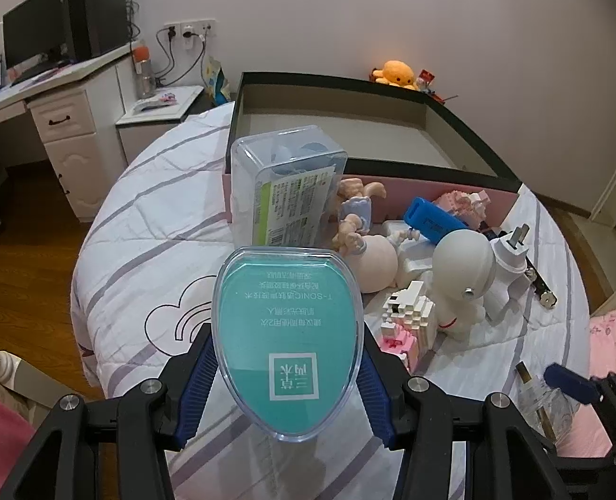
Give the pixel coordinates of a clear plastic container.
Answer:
(288, 189)

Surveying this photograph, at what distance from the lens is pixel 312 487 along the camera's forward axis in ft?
0.36

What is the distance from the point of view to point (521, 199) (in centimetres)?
32.7

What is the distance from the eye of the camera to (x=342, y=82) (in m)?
0.36

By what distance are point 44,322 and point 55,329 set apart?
7.5cm

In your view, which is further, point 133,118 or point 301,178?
point 133,118

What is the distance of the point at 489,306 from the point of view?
18.9 cm

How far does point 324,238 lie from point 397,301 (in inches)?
3.26

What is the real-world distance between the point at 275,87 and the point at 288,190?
10.97 inches

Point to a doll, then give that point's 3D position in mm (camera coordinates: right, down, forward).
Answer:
(364, 245), at (35, -3, 177)

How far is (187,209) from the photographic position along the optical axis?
0.23 m

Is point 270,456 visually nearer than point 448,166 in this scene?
Yes

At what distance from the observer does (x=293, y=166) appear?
5.62 inches

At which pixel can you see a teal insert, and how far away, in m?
(286,345), 0.092 m

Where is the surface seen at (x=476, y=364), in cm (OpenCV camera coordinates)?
(11.8, 7.7, 16.6)

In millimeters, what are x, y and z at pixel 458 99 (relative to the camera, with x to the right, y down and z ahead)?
(852, -826, 1312)

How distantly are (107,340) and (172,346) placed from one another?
0.05 meters

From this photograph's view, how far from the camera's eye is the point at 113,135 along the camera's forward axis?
927 millimetres

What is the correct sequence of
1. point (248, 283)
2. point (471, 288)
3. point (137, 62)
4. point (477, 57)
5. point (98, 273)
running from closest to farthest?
1. point (248, 283)
2. point (471, 288)
3. point (98, 273)
4. point (137, 62)
5. point (477, 57)

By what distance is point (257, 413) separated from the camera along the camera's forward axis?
7.9cm
